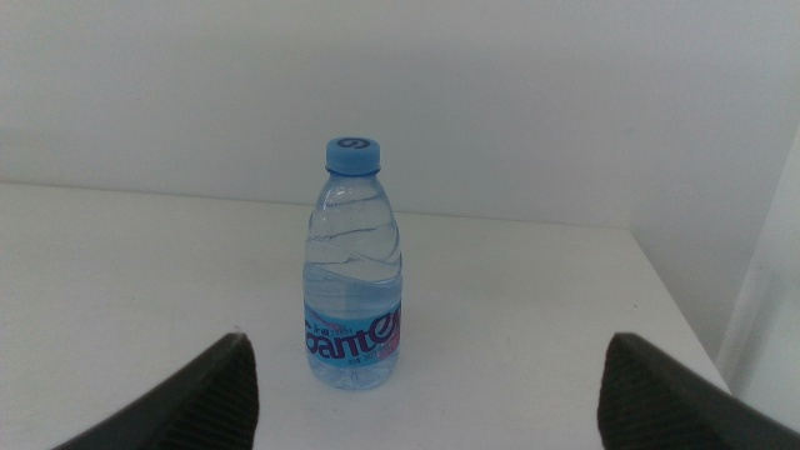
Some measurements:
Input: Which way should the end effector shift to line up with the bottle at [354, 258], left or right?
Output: left
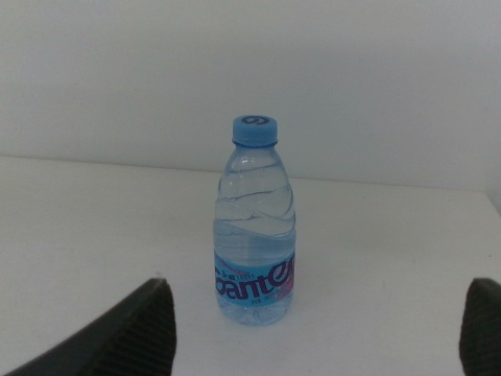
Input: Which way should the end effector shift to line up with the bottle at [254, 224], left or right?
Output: left
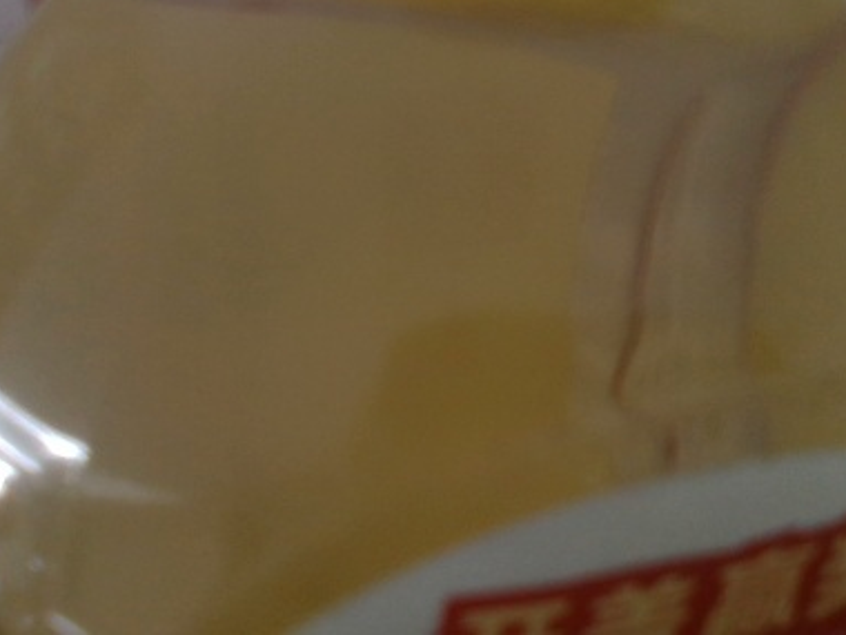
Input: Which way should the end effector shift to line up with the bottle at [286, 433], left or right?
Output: left
